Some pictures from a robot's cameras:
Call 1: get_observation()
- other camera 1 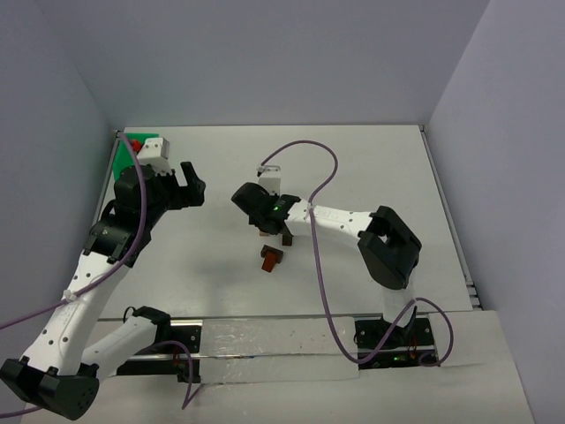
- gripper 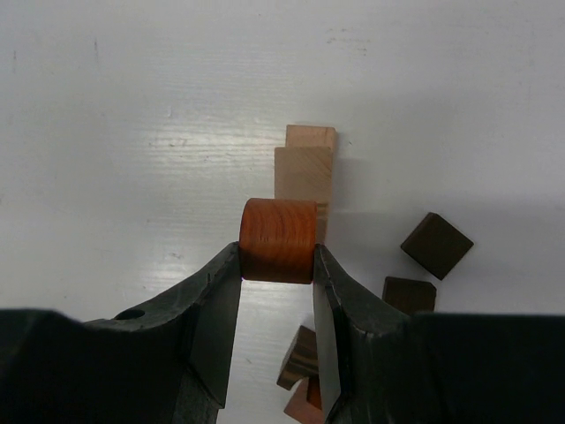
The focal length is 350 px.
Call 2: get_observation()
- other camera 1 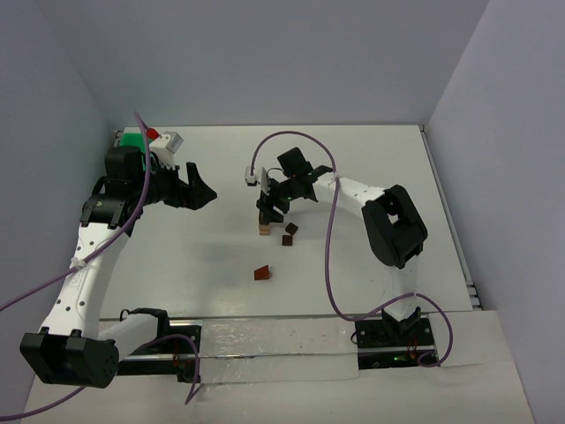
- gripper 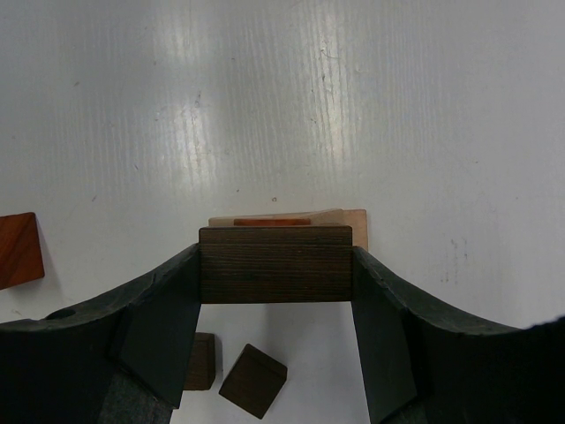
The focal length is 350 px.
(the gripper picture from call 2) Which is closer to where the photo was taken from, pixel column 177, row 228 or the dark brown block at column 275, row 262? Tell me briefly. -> The dark brown block at column 275, row 262 is closest.
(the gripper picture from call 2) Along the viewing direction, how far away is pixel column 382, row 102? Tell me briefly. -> I'd say 20.6 centimeters.
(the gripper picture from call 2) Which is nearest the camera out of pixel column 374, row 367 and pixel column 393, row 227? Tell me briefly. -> Pixel column 374, row 367 is closest.
